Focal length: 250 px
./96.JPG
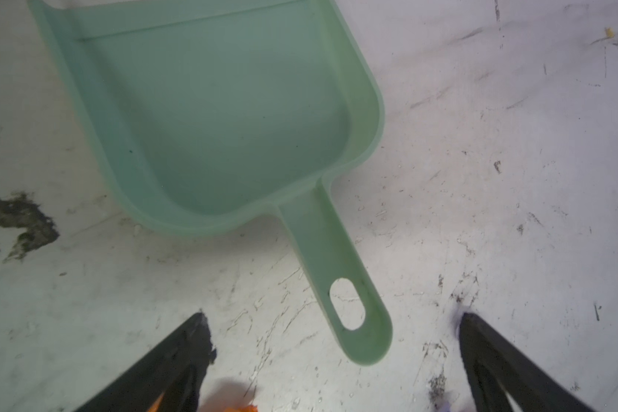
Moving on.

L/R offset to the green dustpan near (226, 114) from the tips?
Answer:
6.3 cm to the left, more or less.
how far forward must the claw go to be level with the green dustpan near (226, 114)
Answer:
8.7 cm in the pointing direction.
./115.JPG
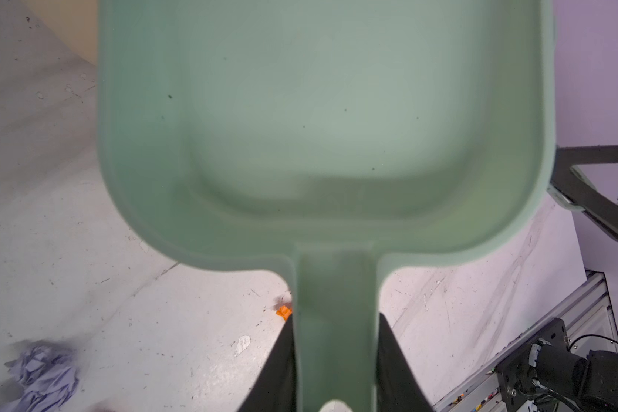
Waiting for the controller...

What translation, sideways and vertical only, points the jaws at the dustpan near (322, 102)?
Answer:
The offset is 0.4 cm to the left and 7.2 cm up.
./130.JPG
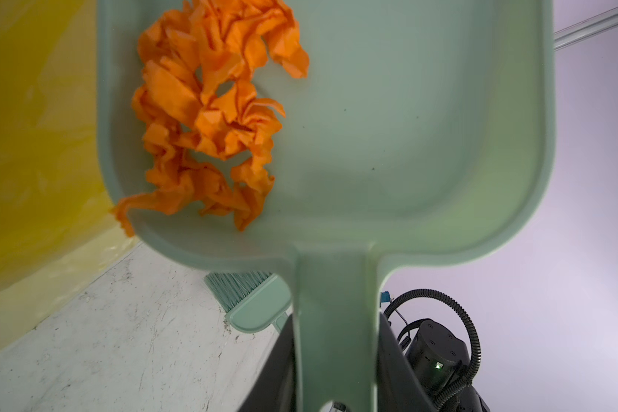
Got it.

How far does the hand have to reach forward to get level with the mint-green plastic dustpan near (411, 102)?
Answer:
Approximately 4.1 cm.
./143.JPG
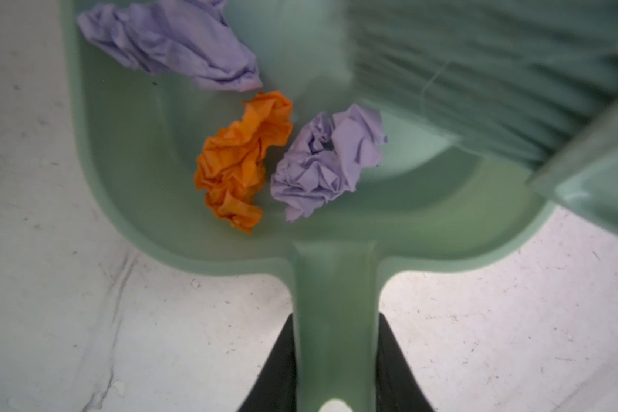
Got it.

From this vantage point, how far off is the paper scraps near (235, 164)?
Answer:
Somewhere near 8.4 cm.
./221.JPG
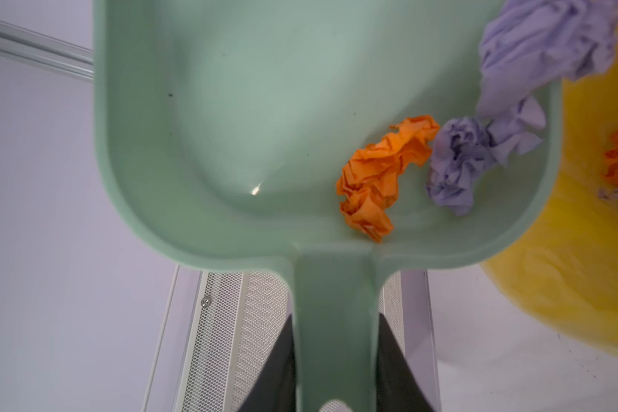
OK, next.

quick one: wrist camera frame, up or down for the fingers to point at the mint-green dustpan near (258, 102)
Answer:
Shift up, then it points at the mint-green dustpan near (258, 102).
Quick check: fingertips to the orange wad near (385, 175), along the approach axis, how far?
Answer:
2.8 cm.
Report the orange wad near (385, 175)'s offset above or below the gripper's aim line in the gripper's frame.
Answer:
Around 4.7 cm up, I think.
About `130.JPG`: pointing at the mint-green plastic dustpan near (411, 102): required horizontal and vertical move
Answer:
3.0 cm to the right and 7.1 cm up to line up with the mint-green plastic dustpan near (411, 102).
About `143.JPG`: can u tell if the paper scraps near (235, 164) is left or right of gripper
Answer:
Left, judging by the image.
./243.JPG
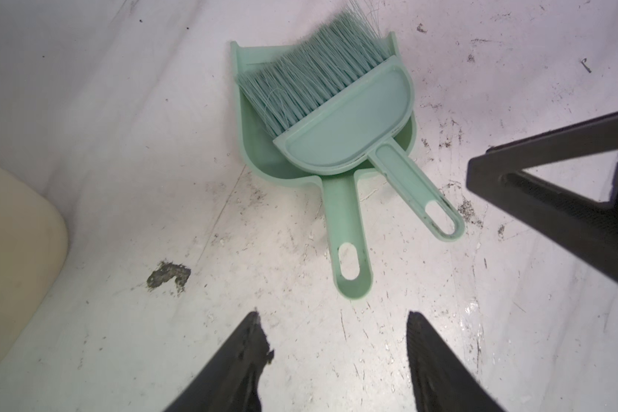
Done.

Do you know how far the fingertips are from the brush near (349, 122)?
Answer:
Roughly 14.1 cm.
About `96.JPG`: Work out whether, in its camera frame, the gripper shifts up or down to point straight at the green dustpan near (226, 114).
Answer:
I'd say up.
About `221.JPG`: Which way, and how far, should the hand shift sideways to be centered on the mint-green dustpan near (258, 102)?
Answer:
2.9 cm to the left, approximately.
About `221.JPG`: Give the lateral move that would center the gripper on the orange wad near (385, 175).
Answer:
Estimate: 2.0 cm to the right.
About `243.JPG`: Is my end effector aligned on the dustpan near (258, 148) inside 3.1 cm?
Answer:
Nope.
